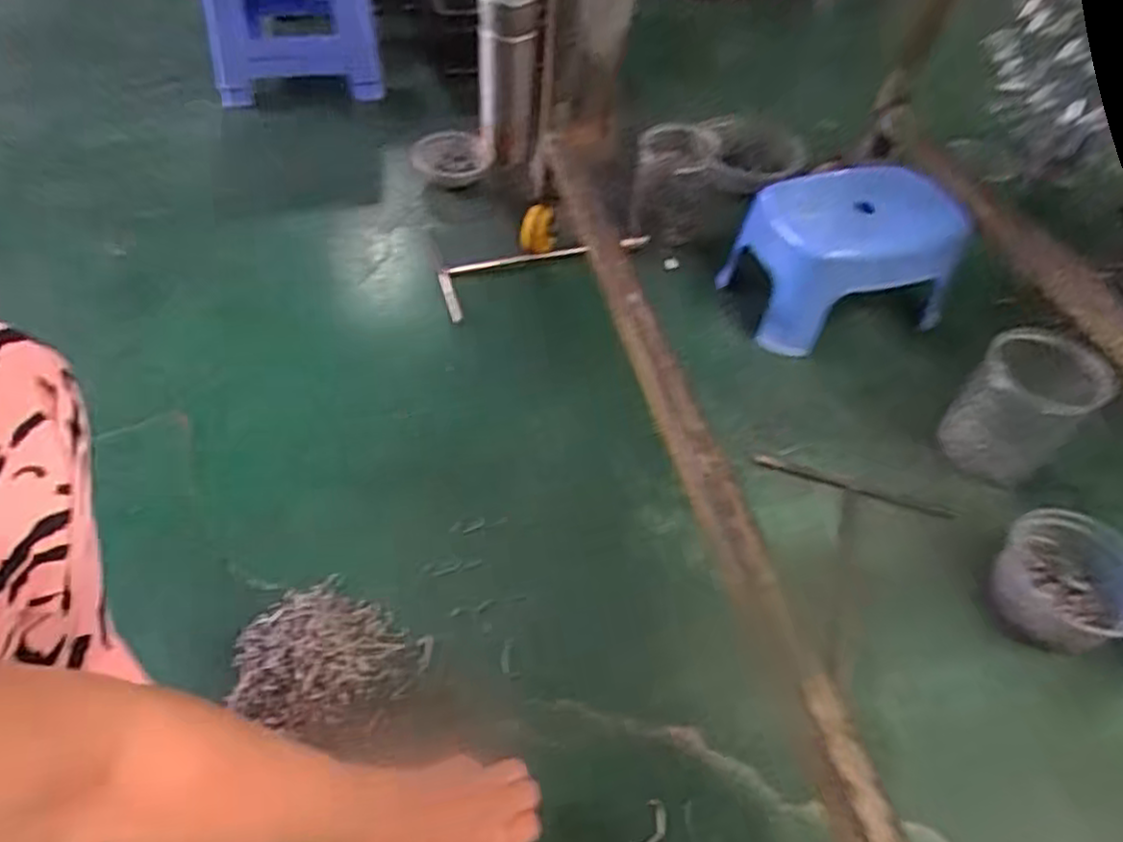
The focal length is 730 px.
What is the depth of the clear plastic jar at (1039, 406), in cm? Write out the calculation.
Opposite edges: (955, 465), (1082, 342)
True span ≈ 18.0 cm
Span in pixels = sqrt((1082 - 955)^2 + (465 - 342)^2) = 177 px
Distance from the camera = focal length * true span / span in pixels = 730 * 18.0 / 177 = 74.2 cm
